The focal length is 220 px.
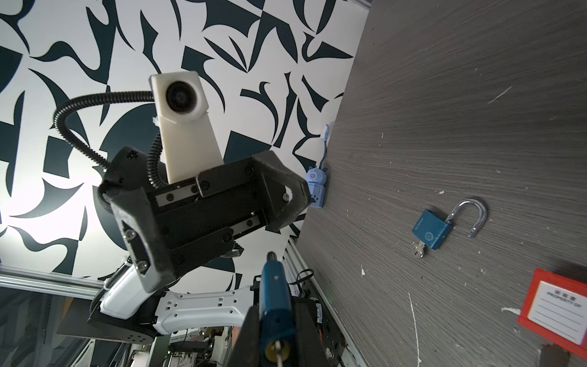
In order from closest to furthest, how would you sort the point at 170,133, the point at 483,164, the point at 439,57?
the point at 170,133
the point at 483,164
the point at 439,57

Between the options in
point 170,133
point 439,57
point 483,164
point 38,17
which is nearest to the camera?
point 170,133

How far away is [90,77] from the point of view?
0.550m

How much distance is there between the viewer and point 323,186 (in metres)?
0.599

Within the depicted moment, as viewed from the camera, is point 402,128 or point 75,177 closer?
point 402,128

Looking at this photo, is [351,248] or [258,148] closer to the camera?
[351,248]

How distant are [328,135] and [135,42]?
58.6 centimetres

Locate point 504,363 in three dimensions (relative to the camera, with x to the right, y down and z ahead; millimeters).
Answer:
(185, 148, 204)

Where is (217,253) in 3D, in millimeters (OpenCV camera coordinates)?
(-62, 54, 174)

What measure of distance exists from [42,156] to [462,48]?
0.940 meters

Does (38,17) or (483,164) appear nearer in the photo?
(483,164)

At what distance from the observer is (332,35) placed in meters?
0.713

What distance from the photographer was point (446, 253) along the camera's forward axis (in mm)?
276

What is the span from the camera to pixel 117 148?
1.931ft

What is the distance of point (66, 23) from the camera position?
0.522m

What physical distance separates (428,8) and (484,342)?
490 mm

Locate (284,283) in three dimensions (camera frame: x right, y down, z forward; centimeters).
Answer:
(-0.4, 4.1, 9.3)

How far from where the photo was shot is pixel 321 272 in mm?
524

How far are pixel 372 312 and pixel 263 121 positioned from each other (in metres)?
0.554

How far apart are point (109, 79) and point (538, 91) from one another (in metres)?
0.820

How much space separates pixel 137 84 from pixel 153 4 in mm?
197

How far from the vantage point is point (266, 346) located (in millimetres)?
68

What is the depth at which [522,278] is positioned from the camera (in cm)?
21.0
